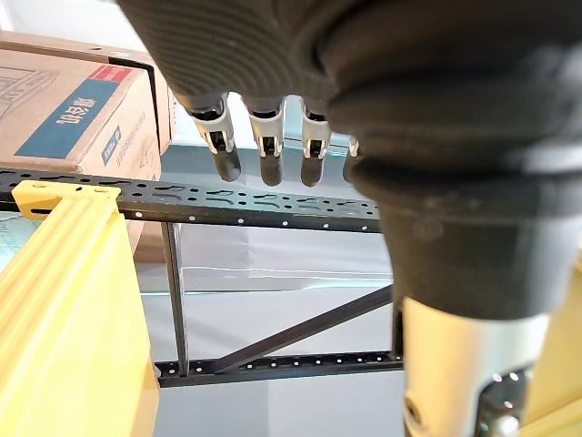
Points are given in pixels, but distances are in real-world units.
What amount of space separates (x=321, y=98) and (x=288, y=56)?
14 mm

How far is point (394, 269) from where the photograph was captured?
0.209 ft

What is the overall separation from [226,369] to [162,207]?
464 mm

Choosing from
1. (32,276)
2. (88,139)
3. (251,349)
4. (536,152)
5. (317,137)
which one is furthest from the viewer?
(251,349)

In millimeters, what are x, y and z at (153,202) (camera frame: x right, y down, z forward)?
(-175, -30, 330)

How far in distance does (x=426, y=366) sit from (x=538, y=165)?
0.150ft

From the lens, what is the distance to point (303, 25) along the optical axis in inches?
2.05

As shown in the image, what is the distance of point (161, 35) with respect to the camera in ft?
0.203

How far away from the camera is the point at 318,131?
0.487 ft

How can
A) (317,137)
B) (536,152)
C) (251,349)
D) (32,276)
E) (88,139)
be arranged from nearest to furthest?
(536,152) → (317,137) → (32,276) → (88,139) → (251,349)

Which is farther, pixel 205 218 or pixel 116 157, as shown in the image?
pixel 116 157

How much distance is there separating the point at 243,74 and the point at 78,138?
59.1 cm

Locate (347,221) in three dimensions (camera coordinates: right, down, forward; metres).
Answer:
(0.077, -0.008, 0.412)

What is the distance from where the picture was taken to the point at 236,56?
0.213 feet

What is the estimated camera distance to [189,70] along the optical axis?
72 millimetres

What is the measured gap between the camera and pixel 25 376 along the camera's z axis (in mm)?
161

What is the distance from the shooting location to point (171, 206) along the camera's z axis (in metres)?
0.338

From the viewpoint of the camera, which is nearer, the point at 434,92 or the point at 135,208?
the point at 434,92

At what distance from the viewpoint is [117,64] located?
80.8 centimetres

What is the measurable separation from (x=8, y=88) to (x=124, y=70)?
0.266m

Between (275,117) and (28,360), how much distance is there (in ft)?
0.691

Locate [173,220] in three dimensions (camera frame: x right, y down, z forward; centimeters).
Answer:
(-16.0, -0.8, 35.0)

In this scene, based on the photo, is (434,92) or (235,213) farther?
(235,213)
